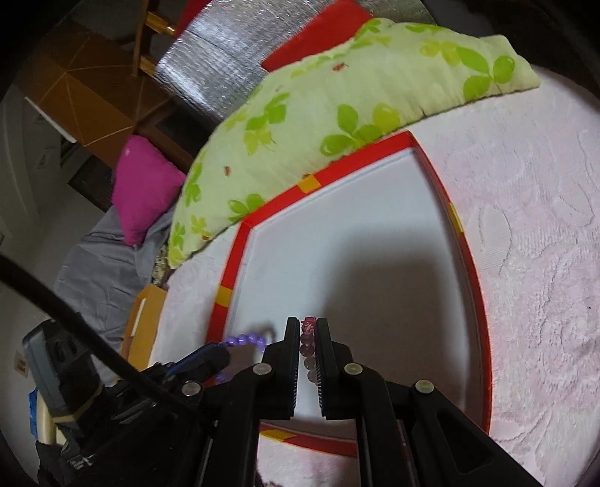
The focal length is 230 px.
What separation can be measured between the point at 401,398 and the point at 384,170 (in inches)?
8.61

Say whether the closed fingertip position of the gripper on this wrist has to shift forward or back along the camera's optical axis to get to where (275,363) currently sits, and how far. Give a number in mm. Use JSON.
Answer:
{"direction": "back", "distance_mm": 42}

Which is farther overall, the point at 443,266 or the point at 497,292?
the point at 443,266

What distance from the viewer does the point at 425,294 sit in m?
0.140

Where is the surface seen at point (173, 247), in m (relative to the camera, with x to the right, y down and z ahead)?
(-0.346, -0.043, 0.539)

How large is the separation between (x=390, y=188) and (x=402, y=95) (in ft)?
0.460

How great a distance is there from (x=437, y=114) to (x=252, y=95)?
43.2cm

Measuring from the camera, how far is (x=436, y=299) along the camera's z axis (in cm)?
13.3

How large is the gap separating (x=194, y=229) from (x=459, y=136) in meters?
0.500

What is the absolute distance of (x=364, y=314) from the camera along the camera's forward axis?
0.164 m

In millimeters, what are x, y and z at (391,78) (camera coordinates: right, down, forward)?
(108, -228, 199)

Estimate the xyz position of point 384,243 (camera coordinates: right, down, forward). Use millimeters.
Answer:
(66, -17, 182)

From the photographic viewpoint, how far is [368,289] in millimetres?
172

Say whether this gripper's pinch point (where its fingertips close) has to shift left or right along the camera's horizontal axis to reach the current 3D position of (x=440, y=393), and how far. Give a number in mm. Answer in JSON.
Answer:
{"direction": "right", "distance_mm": 46}

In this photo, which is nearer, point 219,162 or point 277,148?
point 277,148

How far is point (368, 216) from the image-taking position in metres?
0.207

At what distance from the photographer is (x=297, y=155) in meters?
0.304

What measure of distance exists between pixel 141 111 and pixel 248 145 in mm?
792

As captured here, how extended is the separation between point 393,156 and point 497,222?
0.437 feet

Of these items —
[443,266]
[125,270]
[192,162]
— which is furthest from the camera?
[192,162]

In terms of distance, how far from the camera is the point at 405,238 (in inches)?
6.70

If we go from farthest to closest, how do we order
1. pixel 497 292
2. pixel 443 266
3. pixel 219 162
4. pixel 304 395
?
pixel 219 162, pixel 304 395, pixel 443 266, pixel 497 292

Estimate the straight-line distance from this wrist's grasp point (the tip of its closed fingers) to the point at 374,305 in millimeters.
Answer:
61

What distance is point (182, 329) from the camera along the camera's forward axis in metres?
0.374

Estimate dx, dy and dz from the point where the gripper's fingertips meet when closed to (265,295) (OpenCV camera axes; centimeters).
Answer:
(-4.4, -0.2, 12.3)

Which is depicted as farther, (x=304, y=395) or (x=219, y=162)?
(x=219, y=162)

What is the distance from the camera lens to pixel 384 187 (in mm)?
211
